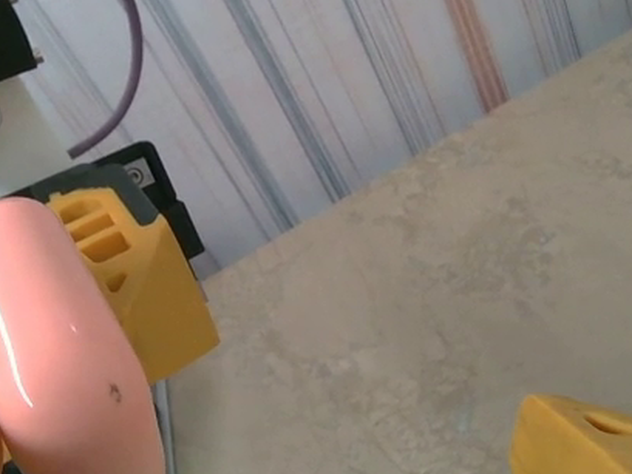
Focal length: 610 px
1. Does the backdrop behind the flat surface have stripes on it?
Yes, it has stripes running across it.
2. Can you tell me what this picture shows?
A tilted close-up view shows a smooth pink rounded object at the left beside a yellow gripper finger, with another yellow piece at the lower right, a mottled beige surface, and a striped backdrop with a purple cable in front of it.
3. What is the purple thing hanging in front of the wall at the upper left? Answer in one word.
Cable
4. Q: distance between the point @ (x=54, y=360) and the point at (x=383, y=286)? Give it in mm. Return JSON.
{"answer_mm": 485}
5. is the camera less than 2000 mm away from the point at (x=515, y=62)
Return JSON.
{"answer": true}
